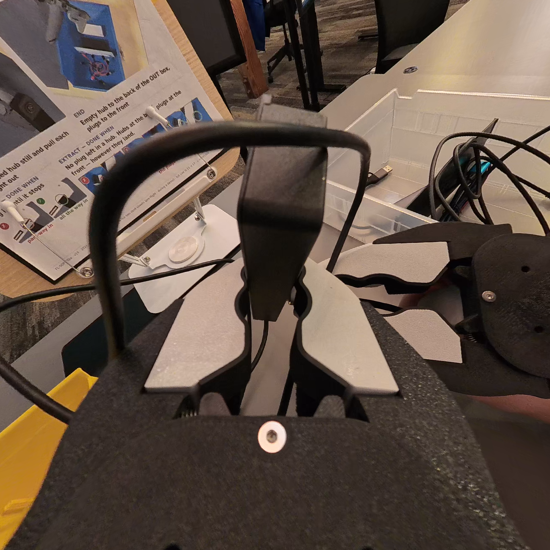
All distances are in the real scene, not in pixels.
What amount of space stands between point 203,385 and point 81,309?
531mm

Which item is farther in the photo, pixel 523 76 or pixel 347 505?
pixel 523 76

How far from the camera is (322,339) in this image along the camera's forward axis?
77mm

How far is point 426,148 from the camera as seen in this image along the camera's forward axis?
0.37 m

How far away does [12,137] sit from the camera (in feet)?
0.73

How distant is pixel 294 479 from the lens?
0.143ft

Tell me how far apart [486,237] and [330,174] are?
0.27 m

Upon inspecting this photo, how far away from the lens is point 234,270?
0.11 meters

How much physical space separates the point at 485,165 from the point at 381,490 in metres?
0.41

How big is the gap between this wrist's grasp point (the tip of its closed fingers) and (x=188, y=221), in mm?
407

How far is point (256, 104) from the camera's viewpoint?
2.53 metres

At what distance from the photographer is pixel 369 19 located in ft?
9.39

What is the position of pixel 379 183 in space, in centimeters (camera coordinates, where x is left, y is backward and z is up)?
(-18.2, -39.9, 15.9)

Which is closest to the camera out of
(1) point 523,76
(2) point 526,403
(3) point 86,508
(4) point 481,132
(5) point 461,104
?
(3) point 86,508

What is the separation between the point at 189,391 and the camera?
62 mm

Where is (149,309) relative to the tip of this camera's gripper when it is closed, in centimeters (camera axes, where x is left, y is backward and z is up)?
(21.4, -25.2, -6.7)

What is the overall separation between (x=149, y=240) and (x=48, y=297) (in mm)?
1701

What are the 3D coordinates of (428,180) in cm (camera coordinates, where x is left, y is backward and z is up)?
(-24.6, -37.0, 15.2)

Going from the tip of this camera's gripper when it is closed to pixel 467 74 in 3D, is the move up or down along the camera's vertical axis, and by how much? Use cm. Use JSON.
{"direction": "up", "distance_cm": 44.9}

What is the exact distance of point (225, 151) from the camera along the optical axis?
31.5 cm

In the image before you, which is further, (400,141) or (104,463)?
(400,141)

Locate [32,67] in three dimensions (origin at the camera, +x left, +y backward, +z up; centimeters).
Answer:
(22.6, -21.5, 19.4)

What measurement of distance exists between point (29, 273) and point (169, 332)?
0.970 feet

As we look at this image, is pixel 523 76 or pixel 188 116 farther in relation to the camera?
pixel 523 76

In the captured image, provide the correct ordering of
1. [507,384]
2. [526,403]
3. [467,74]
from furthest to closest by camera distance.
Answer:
[467,74], [526,403], [507,384]

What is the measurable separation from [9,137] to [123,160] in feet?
1.03

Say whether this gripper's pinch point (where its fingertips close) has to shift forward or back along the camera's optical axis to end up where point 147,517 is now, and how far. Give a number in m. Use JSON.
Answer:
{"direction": "back", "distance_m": 0.105}
